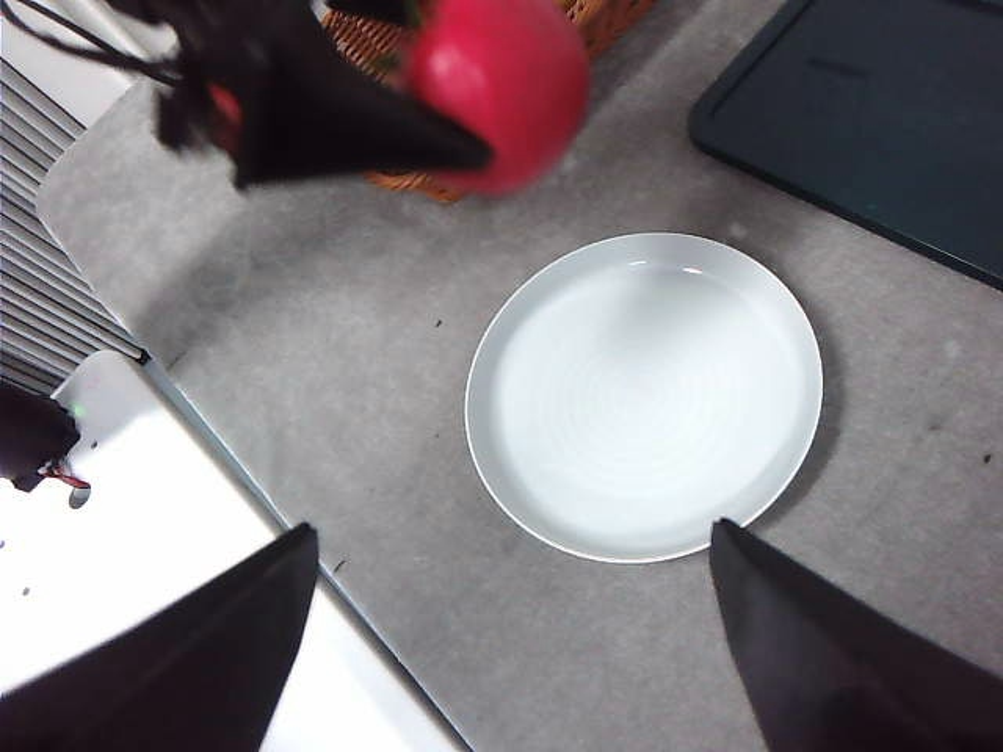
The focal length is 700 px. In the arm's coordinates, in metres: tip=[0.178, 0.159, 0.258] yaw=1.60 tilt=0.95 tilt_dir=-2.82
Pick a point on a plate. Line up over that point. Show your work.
Plate: at (644, 394)
Where the gripper would land: (711, 689)
Error right in the picture ≈ -0.014 m
Error up in the picture ≈ 0.144 m
Picture right, in the arm's axes = (cos(yaw), sin(yaw)) = (cos(1.60), sin(1.60)) = (-0.029, 1.000)
Picture up, in the arm's axes = (-sin(yaw), cos(yaw)) = (-1.000, -0.029)
Move = error right × picture right + error up × picture up = -0.014 × (-0.029, 1.000) + 0.144 × (-1.000, -0.029) = (-0.144, -0.018) m
Target = tip + move = (0.178, 0.159) + (-0.144, -0.018) = (0.034, 0.141) m
Distance to move = √((-0.144)² + (-0.018)²) = 0.145 m
Already lined up (within 0.02 m)? 0.145 ≥ 0.02, so no
